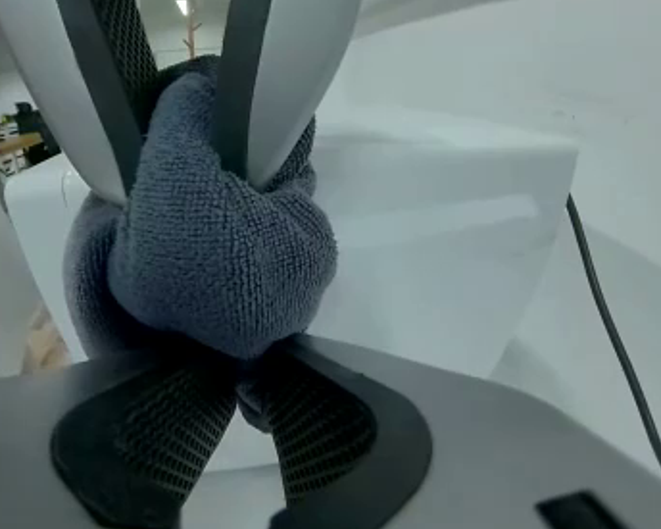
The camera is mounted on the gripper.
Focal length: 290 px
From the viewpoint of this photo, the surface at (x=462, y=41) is 0.882 metres away.
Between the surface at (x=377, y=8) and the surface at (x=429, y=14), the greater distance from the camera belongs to the surface at (x=377, y=8).
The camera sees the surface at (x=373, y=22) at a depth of 1.331 metres.
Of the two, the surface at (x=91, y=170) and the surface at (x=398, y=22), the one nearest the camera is the surface at (x=91, y=170).
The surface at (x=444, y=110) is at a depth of 1.088 metres.
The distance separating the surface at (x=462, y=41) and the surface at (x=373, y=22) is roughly 0.752 metres.
